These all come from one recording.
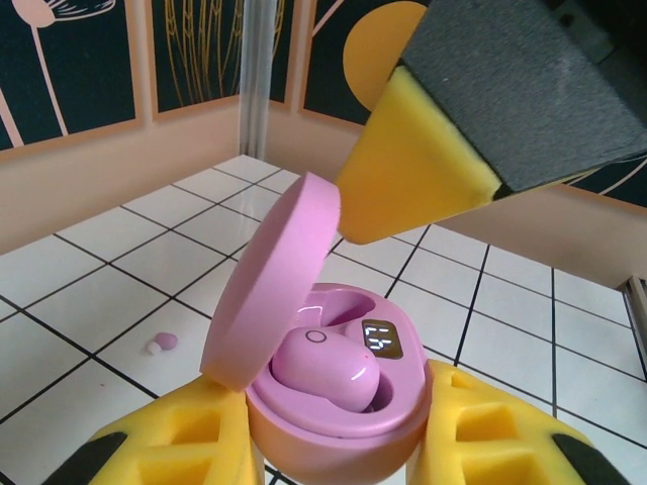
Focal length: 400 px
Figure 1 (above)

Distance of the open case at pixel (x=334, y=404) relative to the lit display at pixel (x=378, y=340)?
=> 0.9 in
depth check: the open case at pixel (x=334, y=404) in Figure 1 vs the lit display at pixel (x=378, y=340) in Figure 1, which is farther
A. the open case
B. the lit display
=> B. the lit display
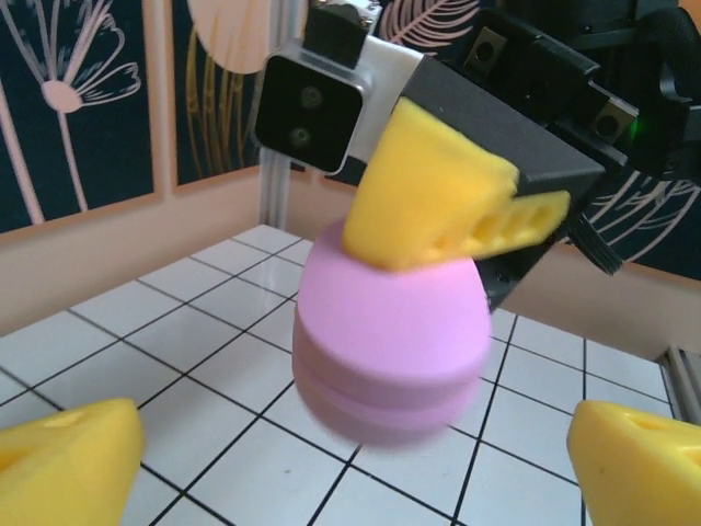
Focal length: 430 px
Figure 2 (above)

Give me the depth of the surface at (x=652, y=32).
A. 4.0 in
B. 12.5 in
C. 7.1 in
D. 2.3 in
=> C. 7.1 in
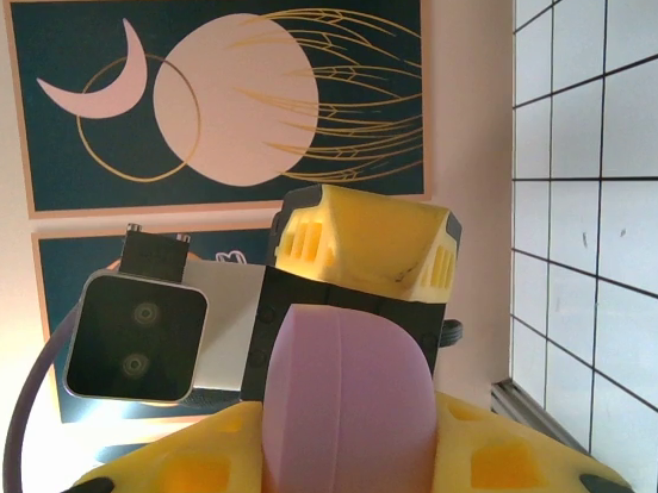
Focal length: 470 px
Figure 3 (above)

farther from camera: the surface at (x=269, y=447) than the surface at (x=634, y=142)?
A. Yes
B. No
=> B. No
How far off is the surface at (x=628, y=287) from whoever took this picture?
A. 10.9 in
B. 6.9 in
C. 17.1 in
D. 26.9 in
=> C. 17.1 in
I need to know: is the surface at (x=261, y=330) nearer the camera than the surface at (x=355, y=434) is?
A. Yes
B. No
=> B. No
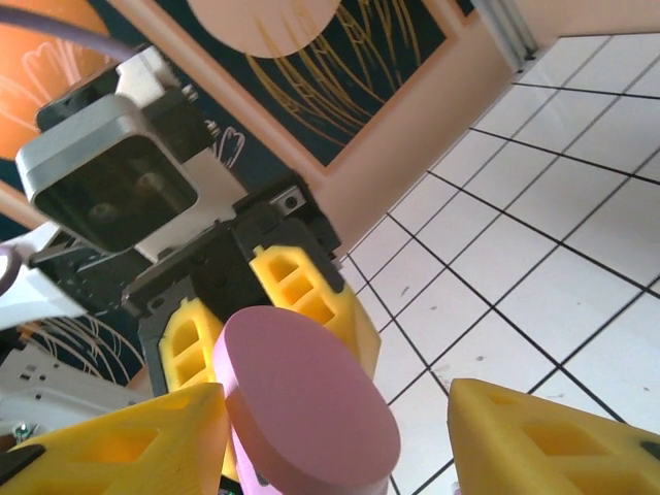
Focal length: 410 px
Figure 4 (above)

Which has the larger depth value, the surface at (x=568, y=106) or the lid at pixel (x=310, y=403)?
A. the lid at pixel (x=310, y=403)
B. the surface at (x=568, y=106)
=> B. the surface at (x=568, y=106)
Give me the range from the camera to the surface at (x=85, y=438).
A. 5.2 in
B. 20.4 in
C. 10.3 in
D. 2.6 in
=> D. 2.6 in
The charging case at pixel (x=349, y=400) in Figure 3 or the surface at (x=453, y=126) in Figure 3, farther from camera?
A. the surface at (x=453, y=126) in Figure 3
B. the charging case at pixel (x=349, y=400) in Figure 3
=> A. the surface at (x=453, y=126) in Figure 3
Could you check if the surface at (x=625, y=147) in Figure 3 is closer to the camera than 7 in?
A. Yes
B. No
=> B. No
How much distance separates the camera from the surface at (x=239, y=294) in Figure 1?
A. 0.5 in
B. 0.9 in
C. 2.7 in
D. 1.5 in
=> C. 2.7 in
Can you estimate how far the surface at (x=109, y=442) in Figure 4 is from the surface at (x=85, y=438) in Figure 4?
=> 0.2 in
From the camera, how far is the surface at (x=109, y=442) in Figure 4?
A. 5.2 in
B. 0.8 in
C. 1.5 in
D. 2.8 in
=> D. 2.8 in
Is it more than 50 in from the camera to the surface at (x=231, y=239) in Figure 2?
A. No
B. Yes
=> A. No
